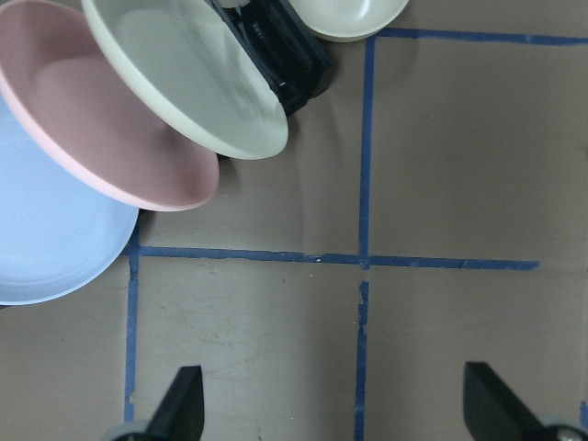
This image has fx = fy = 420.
Depth of the spot at (411, 207) minus depth of the spot at (260, 112) (millimeters)? Answer: about 67 mm
The spot at (151, 428) closer than 230 mm to the lens? (yes/no) Answer: yes
How far is the spot at (3, 180) to the spot at (151, 428) (millimeters)? Answer: about 423 mm
